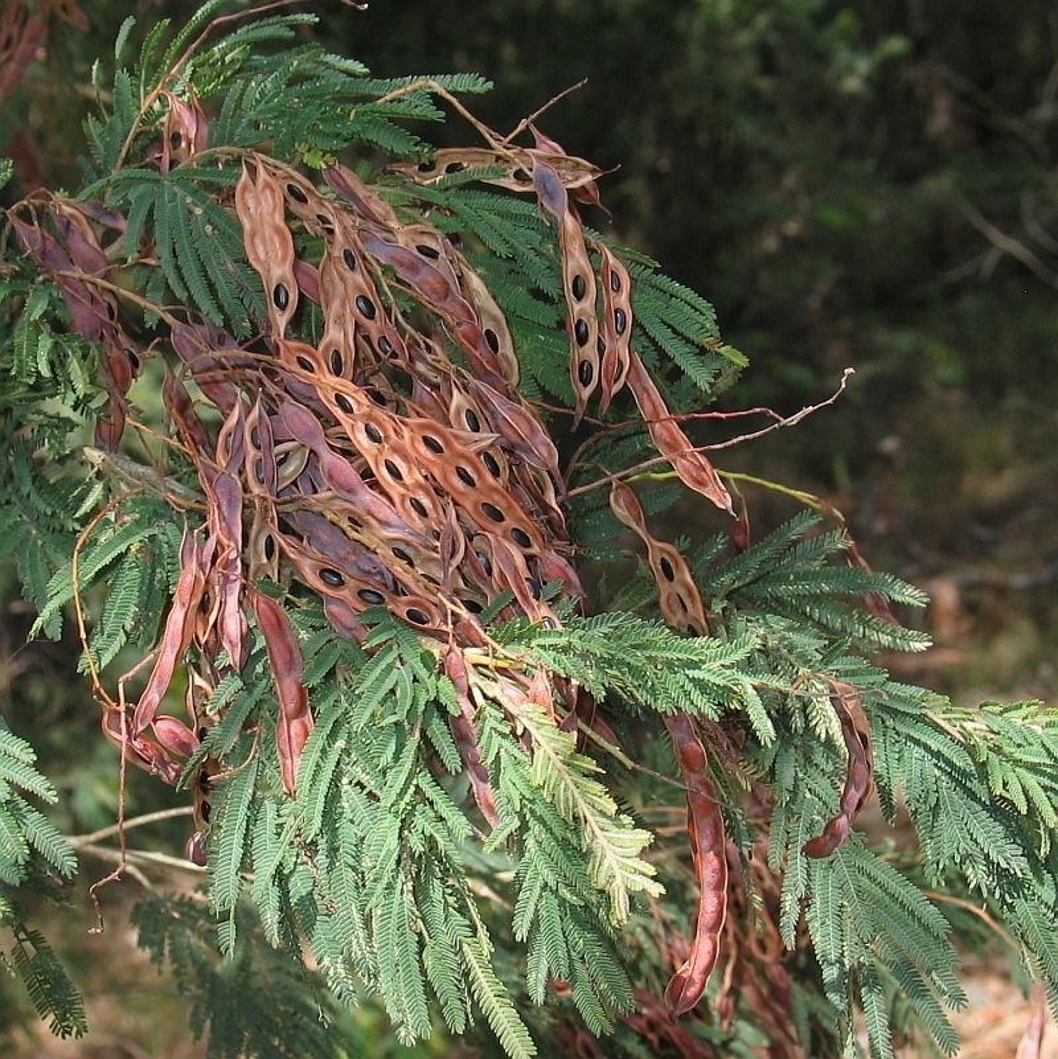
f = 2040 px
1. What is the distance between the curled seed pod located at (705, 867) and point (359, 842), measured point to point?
10.0 cm
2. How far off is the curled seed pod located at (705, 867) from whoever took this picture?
58.6 cm
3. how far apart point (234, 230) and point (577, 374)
11.2 cm
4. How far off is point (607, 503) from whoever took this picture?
62.4 cm
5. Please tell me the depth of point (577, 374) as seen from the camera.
60.5 cm
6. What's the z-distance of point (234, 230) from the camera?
61.3 cm
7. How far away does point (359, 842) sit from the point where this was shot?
56.7 cm
